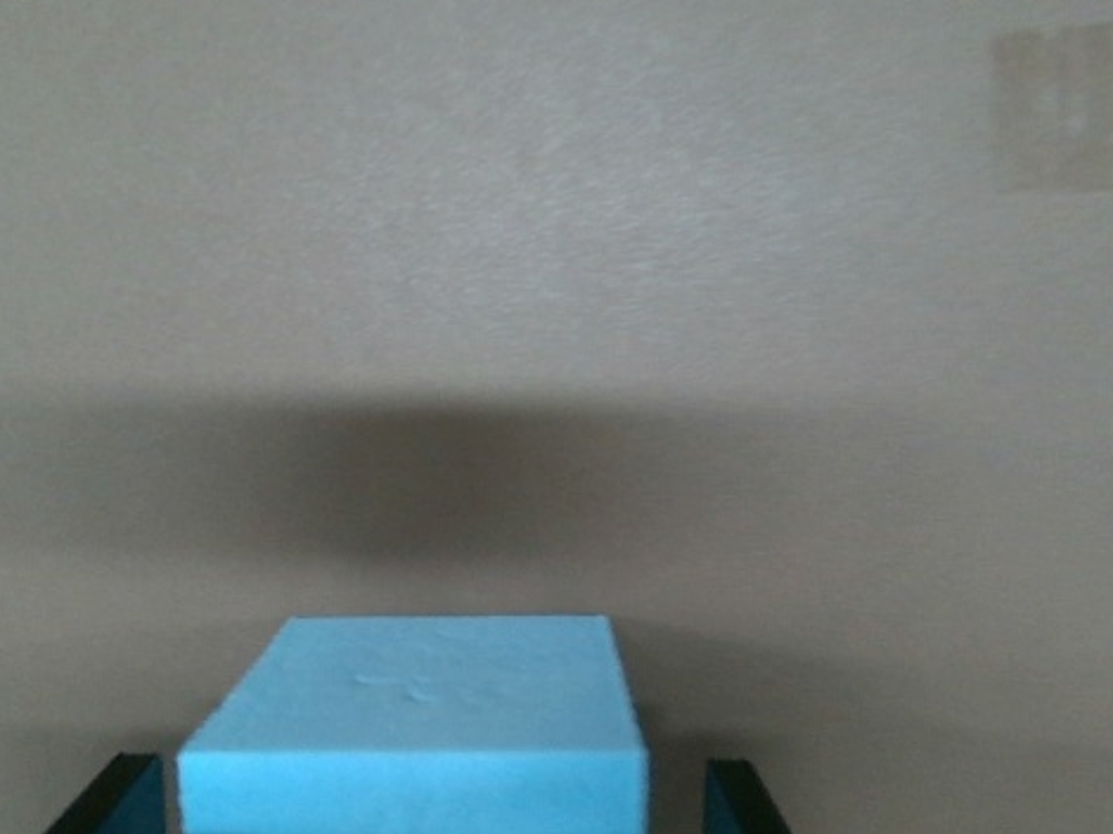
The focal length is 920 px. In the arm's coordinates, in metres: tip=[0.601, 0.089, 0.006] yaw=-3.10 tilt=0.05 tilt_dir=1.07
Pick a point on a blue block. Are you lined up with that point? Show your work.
Blue block: at (417, 787)
Going straight down, the gripper lands at: (437, 776)
Offset right in the image ≈ 0.002 m
Offset up in the image ≈ 0.023 m
Image right, in the arm's axes = (cos(yaw), sin(yaw)) = (cos(-3.10), sin(-3.10)) = (-0.999, -0.042)
Image up, in the arm's axes = (-sin(yaw), cos(yaw)) = (0.042, -0.999)
Move = offset right × image right + offset up × image up = 0.002 × (-0.999, -0.042) + 0.023 × (0.042, -0.999) = (-0.001, -0.023) m
Goal = tip + move = (0.601, 0.089) + (-0.001, -0.023) = (0.600, 0.066) m
Length of the move = √((-0.001)² + (-0.023)²) = 0.023 m
Lined up (within 0.02 m)? 0.023 ≥ 0.02, so no
